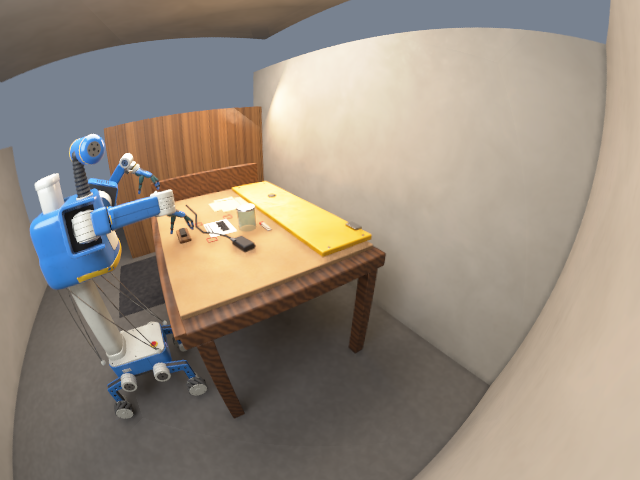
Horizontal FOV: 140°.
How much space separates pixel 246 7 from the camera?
151.0cm

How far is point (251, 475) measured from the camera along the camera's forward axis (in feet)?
2.76

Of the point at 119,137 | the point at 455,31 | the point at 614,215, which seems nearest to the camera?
the point at 614,215

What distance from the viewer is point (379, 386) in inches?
52.50

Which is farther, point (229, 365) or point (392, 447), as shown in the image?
point (229, 365)

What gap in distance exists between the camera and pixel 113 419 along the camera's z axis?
36.20 inches

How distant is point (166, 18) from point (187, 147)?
1359 millimetres

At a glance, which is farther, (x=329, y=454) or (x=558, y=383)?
(x=329, y=454)

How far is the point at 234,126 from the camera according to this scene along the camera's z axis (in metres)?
2.60

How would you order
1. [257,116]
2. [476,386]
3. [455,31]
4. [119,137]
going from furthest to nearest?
[257,116], [119,137], [476,386], [455,31]

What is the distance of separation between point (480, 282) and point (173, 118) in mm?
2915

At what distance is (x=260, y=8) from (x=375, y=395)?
2955 mm

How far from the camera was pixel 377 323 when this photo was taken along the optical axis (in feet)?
5.91

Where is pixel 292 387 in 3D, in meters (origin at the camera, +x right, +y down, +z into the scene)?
(-0.156, 0.839, 1.329)

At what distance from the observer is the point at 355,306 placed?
142.2cm

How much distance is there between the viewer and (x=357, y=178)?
5.917 feet

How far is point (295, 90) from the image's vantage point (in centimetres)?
209.4

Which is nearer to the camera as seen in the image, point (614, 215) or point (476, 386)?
point (614, 215)

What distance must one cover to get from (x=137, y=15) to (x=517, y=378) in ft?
9.85

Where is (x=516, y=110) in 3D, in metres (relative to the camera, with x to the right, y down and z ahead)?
(0.862, -0.568, 0.826)

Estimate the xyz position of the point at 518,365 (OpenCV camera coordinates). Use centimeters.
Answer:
(71.8, 45.4, 68.2)

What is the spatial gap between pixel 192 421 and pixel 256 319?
0.82 m

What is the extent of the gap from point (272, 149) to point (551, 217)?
2592 mm
